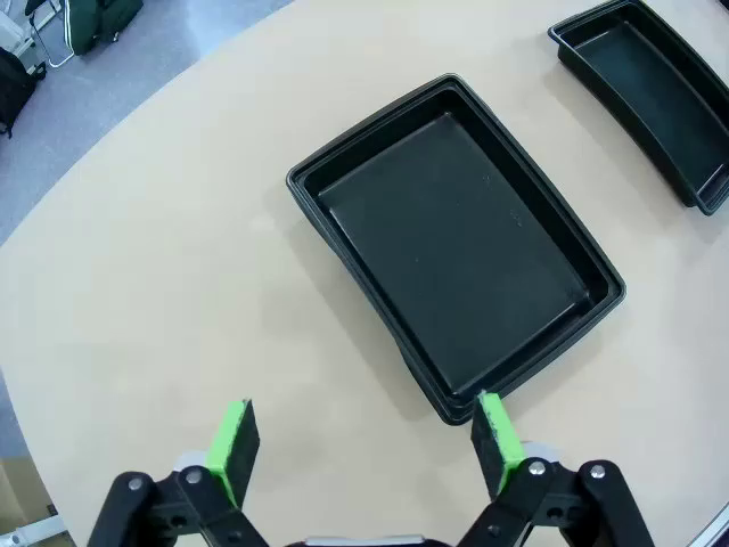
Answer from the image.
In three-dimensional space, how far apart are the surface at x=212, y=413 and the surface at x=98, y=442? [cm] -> 12.0cm.
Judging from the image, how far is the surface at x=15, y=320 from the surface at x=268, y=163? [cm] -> 30.7cm.
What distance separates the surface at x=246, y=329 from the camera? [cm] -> 27.4cm.
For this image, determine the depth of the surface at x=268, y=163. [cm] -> 29.5cm.
